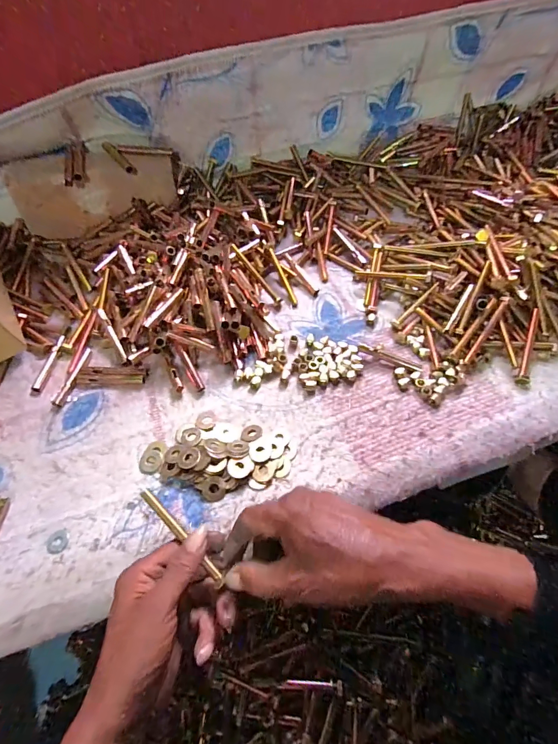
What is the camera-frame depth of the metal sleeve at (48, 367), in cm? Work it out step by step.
Edges: (64, 335), (33, 393)
Physical span across the line of sight: about 8.5 cm
Span in the image = sqrt((64 - 33)^2 + (393 - 335)^2) = 66 px
Focal length: about 370 px
Depth = focal length * physical span / span in the image = 370 * 8.5 / 66 = 47.7 cm
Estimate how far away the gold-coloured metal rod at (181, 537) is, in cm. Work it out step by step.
Edges: (141, 491), (223, 581)
Physical span across the line of sight: about 10.3 cm
Span in the image = sqrt((223 - 141)^2 + (581 - 491)^2) = 122 px
Depth = focal length * physical span / span in the image = 370 * 10.3 / 122 = 31.2 cm
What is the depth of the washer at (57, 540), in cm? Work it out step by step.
Edges: (57, 530), (57, 554)
Physical span across the line of sight: about 2.3 cm
Span in the image = 554 - 530 = 24 px
Depth = focal length * physical span / span in the image = 370 * 2.3 / 24 = 35.5 cm
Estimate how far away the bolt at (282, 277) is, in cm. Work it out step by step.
Edges: (269, 247), (296, 306)
Physical span across the line of sight: about 9.8 cm
Span in the image = sqrt((296 - 269)^2 + (306 - 247)^2) = 65 px
Depth = focal length * physical span / span in the image = 370 * 9.8 / 65 = 55.8 cm
